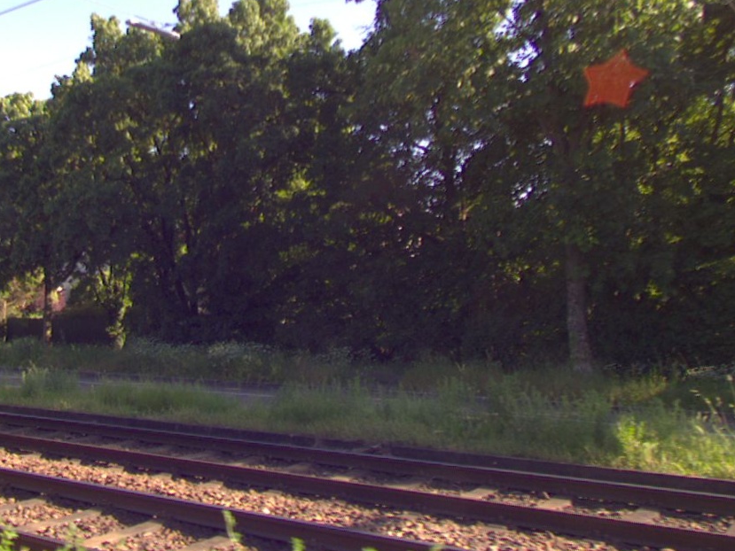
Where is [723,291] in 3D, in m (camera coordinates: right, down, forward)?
(7.96, 0.40, 22.90)

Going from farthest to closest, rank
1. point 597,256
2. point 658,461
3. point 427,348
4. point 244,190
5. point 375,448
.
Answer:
point 427,348, point 244,190, point 597,256, point 375,448, point 658,461

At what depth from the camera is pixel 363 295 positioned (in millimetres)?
27069

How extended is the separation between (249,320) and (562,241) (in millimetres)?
11720

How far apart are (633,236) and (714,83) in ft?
12.4

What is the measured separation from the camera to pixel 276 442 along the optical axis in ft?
35.2

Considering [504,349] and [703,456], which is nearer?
[703,456]

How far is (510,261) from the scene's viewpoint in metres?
26.2

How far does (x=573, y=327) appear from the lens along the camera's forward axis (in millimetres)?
25186

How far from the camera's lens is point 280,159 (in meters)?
24.4

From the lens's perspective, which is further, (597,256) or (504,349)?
(504,349)

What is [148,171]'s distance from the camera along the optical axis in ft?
110

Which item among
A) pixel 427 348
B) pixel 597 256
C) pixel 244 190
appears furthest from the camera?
pixel 427 348

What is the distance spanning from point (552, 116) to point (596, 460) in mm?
15409

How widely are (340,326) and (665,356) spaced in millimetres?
9738

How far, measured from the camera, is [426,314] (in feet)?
87.3

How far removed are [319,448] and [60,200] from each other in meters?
23.3

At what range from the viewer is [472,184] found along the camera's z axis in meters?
26.1

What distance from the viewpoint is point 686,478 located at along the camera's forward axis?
8.63 metres

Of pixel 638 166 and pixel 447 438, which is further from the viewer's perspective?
pixel 638 166

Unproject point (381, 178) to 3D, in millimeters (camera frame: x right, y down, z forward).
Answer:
(340, -2868, 27724)

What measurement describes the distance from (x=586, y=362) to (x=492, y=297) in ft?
13.8

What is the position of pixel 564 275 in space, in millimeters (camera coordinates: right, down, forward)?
(4874, 24, 24601)
